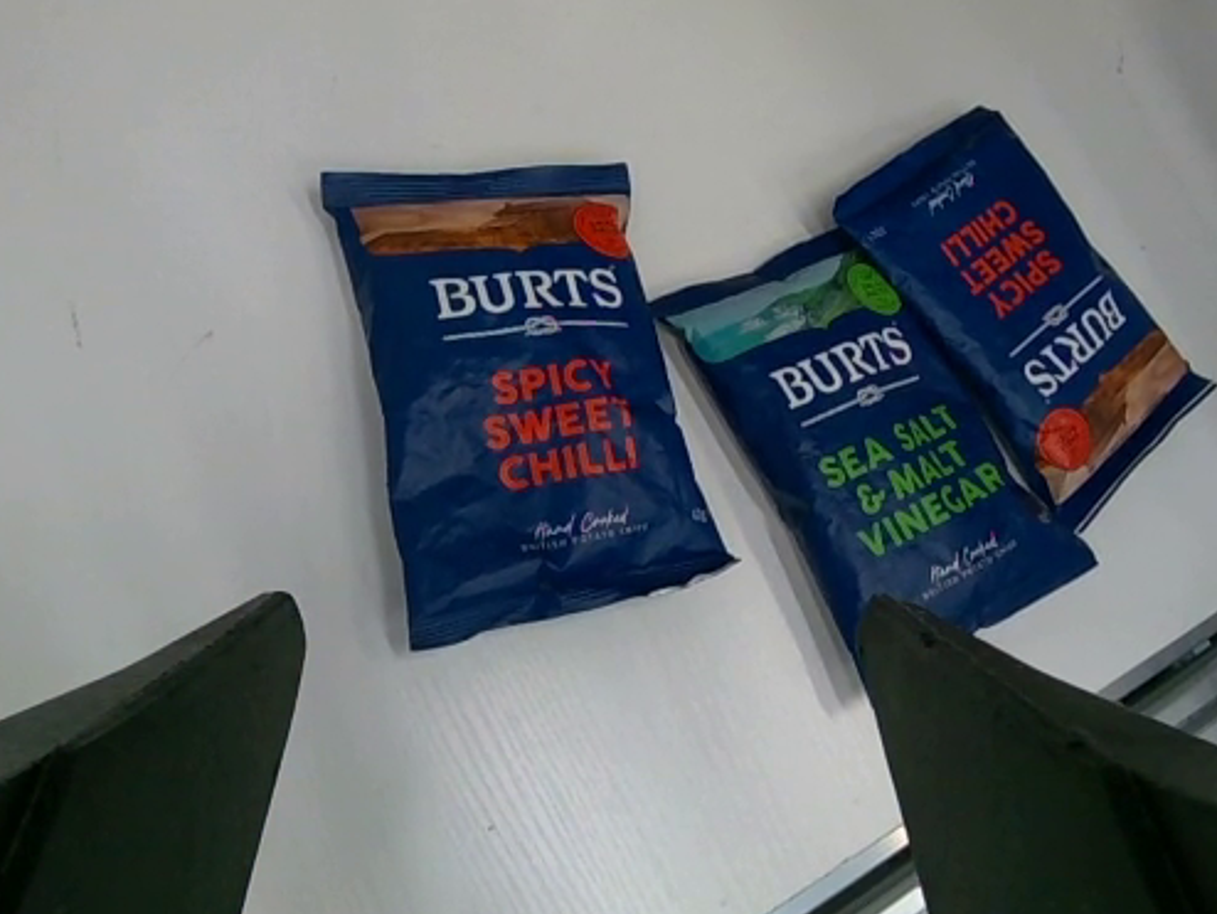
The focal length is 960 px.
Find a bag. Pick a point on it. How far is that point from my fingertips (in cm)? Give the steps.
Where the fingertips would meet: pixel (587, 616), depth ≈ 14.9 cm
Bag: pixel (543, 493), depth ≈ 36.6 cm
Forward = object depth - fingertip depth = 36.6 - 14.9 = 21.7 cm
Right of the fingertips ≈ -2.0 cm
Down from the fingertips ≈ -1.8 cm
Distance = √(forward² + right² + down²) = √(21.7² + (-2.0)² + (-1.8)²) = 21.9 cm
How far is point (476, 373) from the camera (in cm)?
36.7
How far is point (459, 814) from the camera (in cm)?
35.2
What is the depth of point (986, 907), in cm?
10.4
